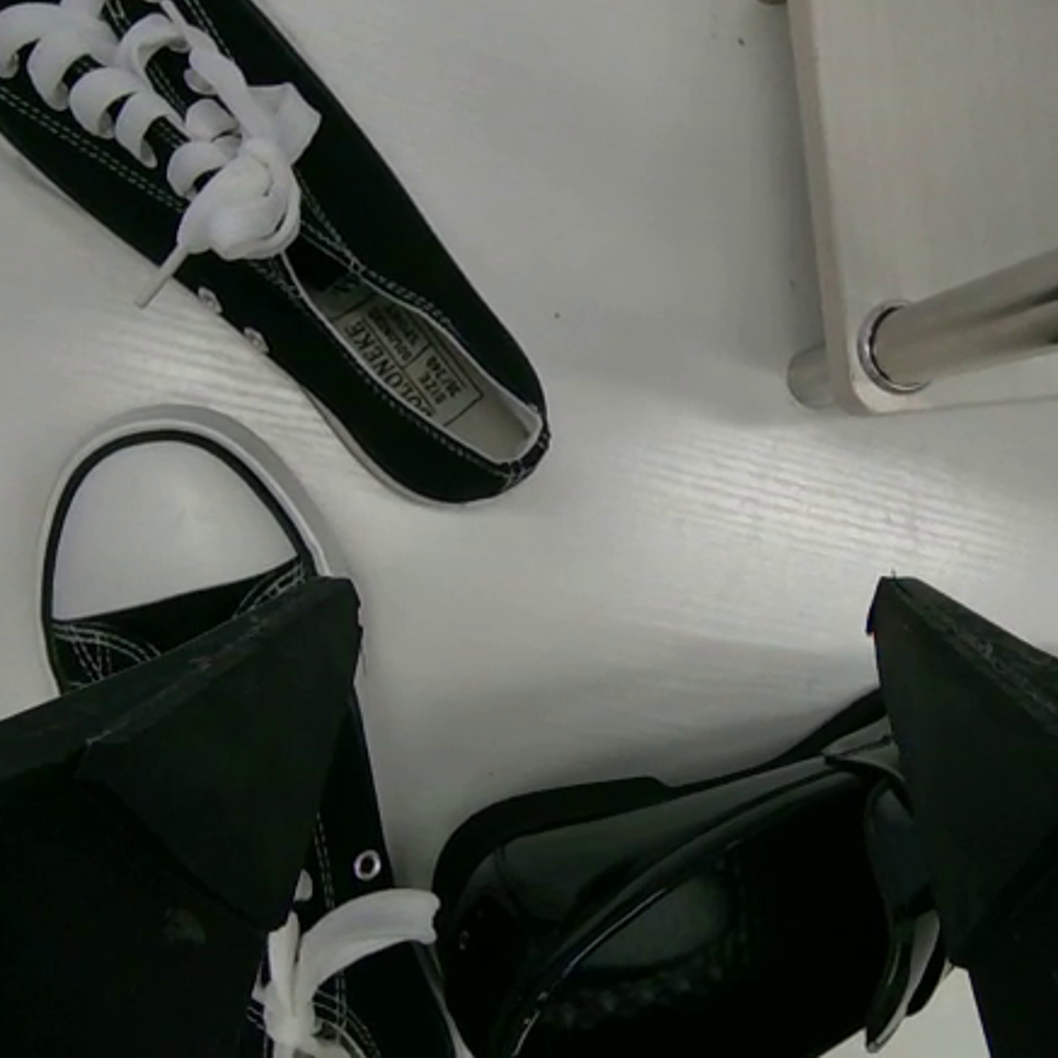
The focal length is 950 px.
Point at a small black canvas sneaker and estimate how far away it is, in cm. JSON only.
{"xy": [88, 30], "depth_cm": 25.6}
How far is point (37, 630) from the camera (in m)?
0.295
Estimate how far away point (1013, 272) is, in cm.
24.0
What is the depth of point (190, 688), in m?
0.096
